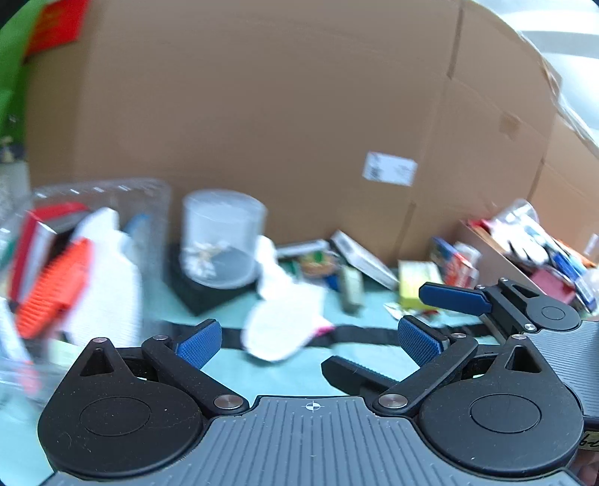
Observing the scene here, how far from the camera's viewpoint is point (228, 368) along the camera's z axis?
10.06 inches

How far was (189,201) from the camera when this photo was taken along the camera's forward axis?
284 millimetres

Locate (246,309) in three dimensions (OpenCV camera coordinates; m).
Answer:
(-0.079, 0.071, 0.337)

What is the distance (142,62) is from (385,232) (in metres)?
0.46

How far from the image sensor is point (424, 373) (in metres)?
0.07

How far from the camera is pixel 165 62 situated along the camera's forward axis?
0.26 m

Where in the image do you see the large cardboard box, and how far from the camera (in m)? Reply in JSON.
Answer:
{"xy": [262, 112], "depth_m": 0.324}

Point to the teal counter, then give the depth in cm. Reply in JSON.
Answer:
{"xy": [262, 374], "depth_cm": 25.9}

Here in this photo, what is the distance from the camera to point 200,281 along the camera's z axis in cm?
29.5

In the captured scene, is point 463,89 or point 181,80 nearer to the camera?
point 181,80

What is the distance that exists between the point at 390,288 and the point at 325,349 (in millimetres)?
186

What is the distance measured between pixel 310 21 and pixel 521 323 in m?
0.38

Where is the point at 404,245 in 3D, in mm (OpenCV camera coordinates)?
(169, -13, 484)

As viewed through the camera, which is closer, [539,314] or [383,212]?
[539,314]

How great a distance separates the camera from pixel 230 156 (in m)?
0.35

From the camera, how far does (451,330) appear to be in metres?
0.38

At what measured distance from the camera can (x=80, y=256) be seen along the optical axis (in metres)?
0.18

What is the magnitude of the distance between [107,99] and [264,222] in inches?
11.98

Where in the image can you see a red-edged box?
[41,232]

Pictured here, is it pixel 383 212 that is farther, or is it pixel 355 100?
pixel 383 212
